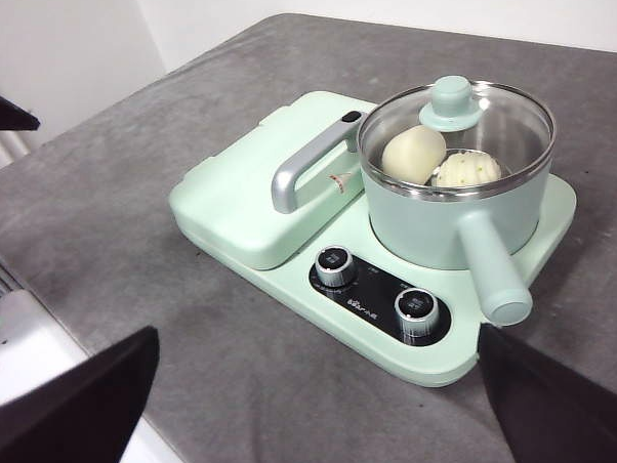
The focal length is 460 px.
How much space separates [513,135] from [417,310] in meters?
0.174

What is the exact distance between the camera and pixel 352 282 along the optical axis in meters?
0.401

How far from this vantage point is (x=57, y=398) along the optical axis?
0.086m

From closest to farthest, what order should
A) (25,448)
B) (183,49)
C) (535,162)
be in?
(25,448)
(535,162)
(183,49)

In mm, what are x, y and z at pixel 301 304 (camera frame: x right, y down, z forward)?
(-6, 64, 401)

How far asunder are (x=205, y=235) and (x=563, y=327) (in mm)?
337

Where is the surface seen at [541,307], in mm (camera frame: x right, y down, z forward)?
(207, 68, 408)

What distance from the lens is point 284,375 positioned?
413 millimetres

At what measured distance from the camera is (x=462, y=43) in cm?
79.3

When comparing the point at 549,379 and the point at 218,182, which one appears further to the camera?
the point at 218,182

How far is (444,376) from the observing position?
33.4 cm

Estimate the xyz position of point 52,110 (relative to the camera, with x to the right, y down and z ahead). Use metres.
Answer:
(-0.784, -0.373, 1.439)

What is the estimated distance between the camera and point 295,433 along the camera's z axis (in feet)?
1.228

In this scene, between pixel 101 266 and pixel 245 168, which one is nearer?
pixel 245 168

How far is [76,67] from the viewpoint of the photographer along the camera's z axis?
4.724 feet

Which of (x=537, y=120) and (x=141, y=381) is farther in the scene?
(x=537, y=120)

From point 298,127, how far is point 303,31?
0.536m

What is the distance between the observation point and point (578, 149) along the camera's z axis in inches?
21.45

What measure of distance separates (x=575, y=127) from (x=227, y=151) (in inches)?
16.98

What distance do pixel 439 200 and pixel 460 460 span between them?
0.623ft

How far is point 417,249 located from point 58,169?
63.0 cm

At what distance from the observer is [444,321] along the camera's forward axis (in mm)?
355

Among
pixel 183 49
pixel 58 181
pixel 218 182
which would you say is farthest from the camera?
pixel 183 49
